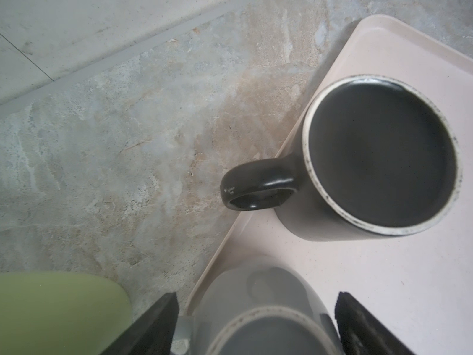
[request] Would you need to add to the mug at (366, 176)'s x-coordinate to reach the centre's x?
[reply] no
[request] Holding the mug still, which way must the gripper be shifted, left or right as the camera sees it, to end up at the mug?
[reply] right
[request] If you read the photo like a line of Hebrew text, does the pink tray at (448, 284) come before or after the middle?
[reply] before
